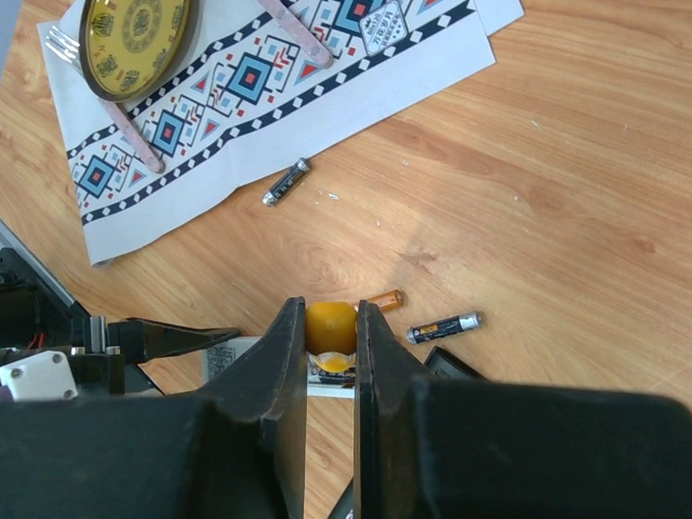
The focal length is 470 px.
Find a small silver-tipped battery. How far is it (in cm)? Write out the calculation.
Location: (469, 321)
Edges: (408, 337), (481, 318)
Span in the image = √((481 − 408)² + (337 − 318)²) = 75 px
Physical span ≈ 4.2 cm
Distance from the camera = focal length × physical span / span in the image = 470 × 4.2 / 75 = 26.3 cm
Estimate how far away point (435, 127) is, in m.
0.274
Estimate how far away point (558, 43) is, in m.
0.241
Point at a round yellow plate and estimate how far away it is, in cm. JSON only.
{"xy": [132, 29], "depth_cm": 42.2}
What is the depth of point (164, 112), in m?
0.397
